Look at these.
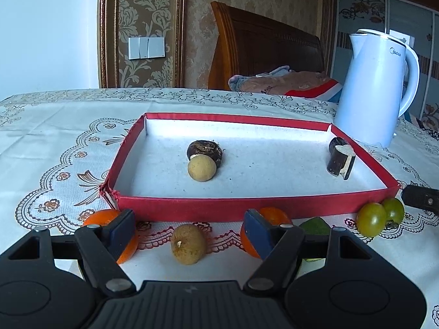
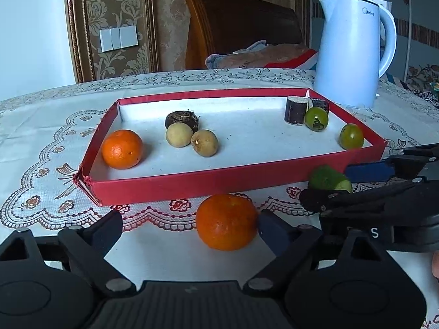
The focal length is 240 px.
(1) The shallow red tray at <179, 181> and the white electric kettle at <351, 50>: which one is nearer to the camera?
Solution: The shallow red tray.
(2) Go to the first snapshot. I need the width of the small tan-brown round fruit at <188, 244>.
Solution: 2.6 cm.
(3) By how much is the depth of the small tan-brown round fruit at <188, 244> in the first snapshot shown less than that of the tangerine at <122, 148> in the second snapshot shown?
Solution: 6.6 cm.
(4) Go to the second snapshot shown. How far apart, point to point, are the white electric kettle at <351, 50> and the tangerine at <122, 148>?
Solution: 44.0 cm.
